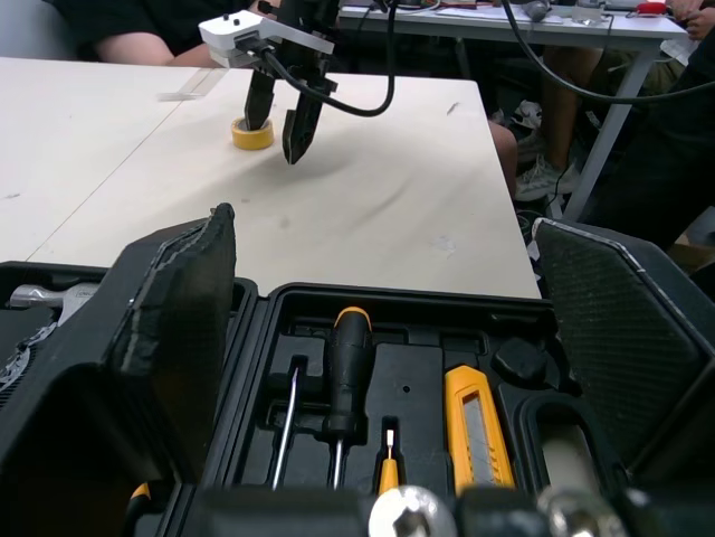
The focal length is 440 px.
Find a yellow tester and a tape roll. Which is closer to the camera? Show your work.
Yellow tester: pixel (477, 450), depth ≈ 21.4 cm
Tape roll: pixel (251, 140), depth ≈ 46.2 cm
Depths: 21.4 < 46.2
Closer to the camera: yellow tester
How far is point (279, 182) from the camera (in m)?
0.422
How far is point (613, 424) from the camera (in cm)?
7.2
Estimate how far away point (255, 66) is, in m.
0.383
